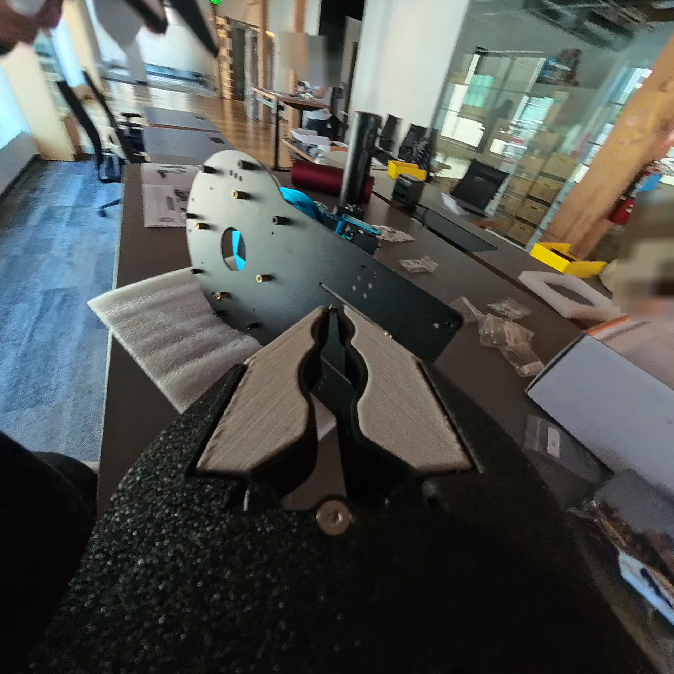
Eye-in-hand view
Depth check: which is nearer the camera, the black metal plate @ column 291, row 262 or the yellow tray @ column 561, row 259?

The black metal plate, it seems.

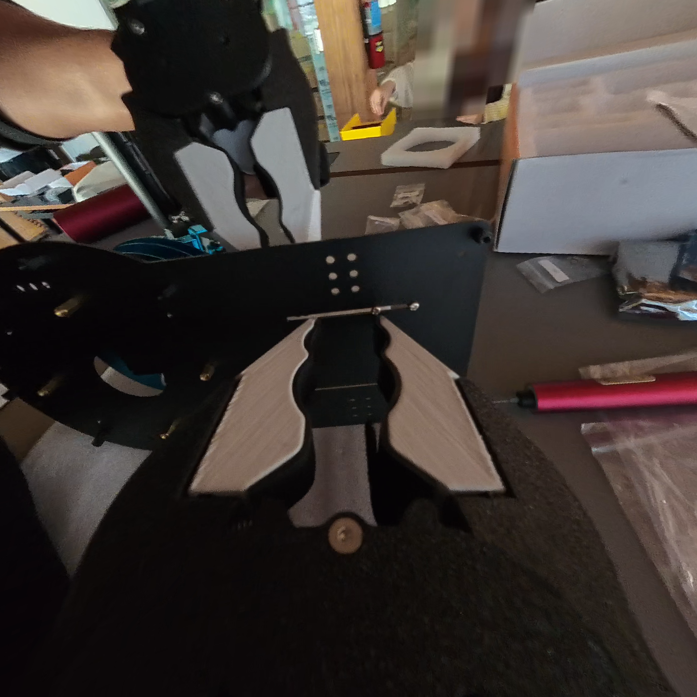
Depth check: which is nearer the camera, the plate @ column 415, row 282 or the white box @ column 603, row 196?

The plate, it seems.

